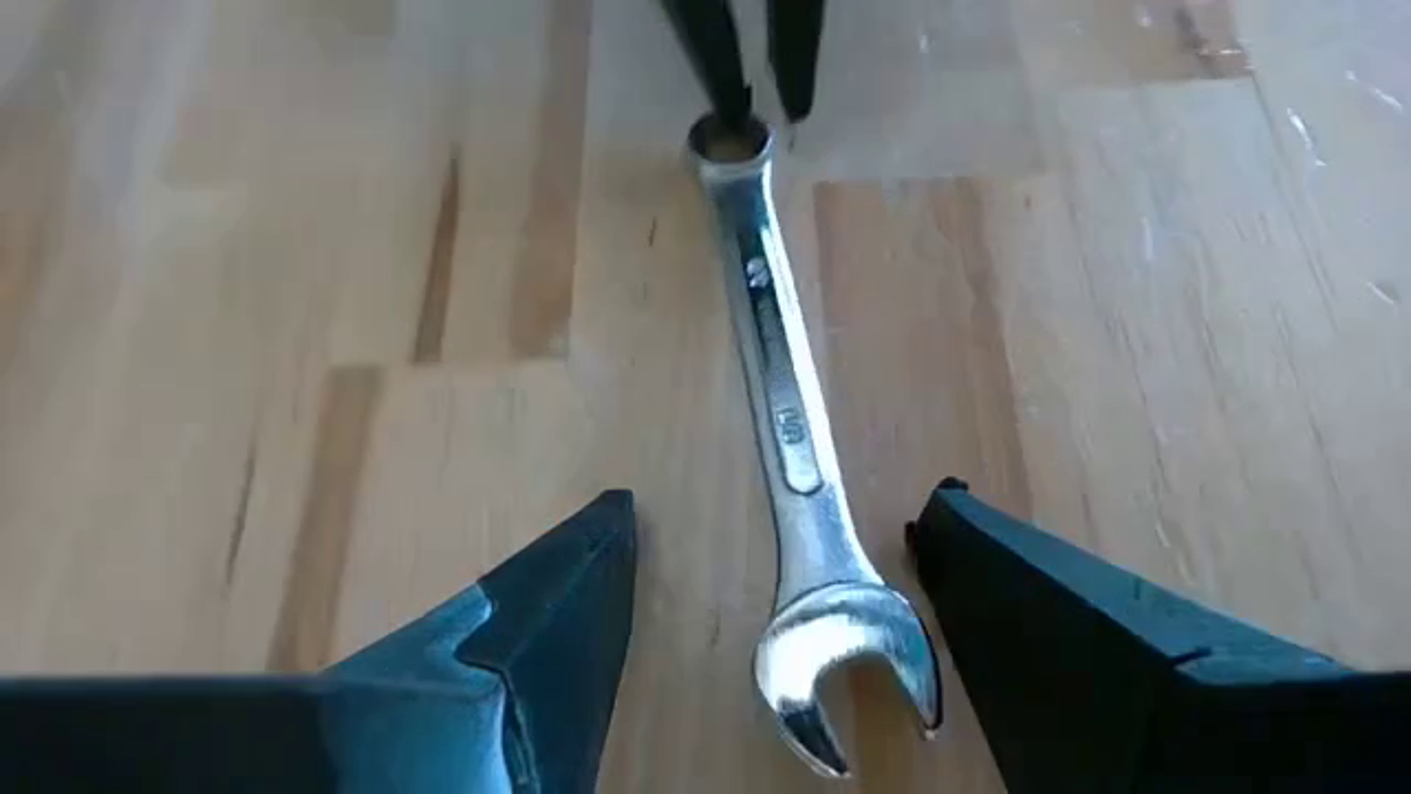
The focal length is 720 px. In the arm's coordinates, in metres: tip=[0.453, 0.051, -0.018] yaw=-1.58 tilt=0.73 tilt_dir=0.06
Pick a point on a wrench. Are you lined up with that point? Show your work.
Wrench: at (845, 618)
Going straight down, the gripper lands at: (788, 521)
Offset right in the image: about 0.007 m
Offset up in the image: about -0.015 m
Image right, in the arm's axes = (cos(yaw), sin(yaw)) = (cos(-1.58), sin(-1.58)) = (-0.009, -1.000)
Image up, in the arm's axes = (-sin(yaw), cos(yaw)) = (1.000, -0.009)
Move = offset right * image right + offset up * image up = 0.007 * (-0.009, -1.000) + (-0.015) * (1.000, -0.009) = (-0.015, -0.007) m
New position = tip + move = (0.453, 0.051) + (-0.015, -0.007) = (0.438, 0.044) m
Distance to move = sqrt((-0.015)^2 + (-0.007)^2) = 0.017 m
Lined up (within 0.02 m)? 0.017 < 0.02, so yes
